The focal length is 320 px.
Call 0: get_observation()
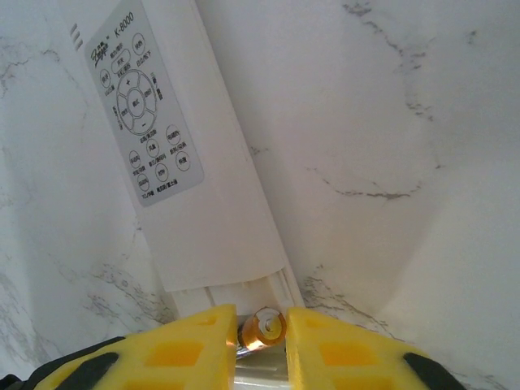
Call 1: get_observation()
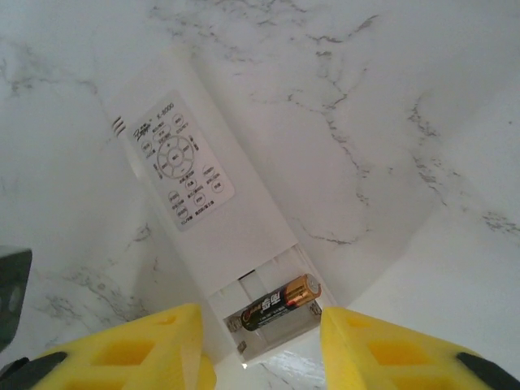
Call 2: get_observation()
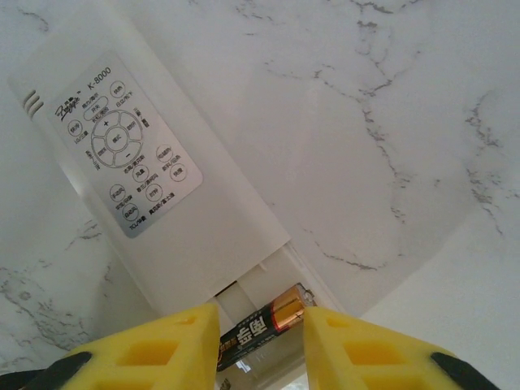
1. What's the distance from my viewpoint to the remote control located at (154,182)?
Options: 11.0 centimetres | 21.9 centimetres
11.0 centimetres
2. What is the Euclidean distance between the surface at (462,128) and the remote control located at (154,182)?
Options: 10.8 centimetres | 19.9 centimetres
10.8 centimetres
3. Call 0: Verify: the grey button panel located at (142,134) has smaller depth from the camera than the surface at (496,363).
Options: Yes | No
No
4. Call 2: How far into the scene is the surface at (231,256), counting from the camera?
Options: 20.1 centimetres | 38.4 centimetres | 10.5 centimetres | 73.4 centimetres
10.5 centimetres
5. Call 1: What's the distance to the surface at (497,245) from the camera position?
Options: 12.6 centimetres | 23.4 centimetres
12.6 centimetres
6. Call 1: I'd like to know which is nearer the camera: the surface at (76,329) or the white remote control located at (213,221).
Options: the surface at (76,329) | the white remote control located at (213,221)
the white remote control located at (213,221)
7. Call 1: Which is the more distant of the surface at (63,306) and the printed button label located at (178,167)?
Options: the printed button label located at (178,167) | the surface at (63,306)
the surface at (63,306)
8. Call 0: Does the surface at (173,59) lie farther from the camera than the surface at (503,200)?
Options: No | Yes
Yes
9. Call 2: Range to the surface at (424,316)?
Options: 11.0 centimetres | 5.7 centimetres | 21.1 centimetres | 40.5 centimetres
11.0 centimetres
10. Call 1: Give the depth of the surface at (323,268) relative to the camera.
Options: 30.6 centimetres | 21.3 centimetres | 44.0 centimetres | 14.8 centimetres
14.8 centimetres
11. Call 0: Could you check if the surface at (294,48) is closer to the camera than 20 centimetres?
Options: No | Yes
Yes
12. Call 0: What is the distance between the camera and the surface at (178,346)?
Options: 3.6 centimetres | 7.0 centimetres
7.0 centimetres
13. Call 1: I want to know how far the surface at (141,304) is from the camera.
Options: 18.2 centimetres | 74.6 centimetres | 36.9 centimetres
18.2 centimetres
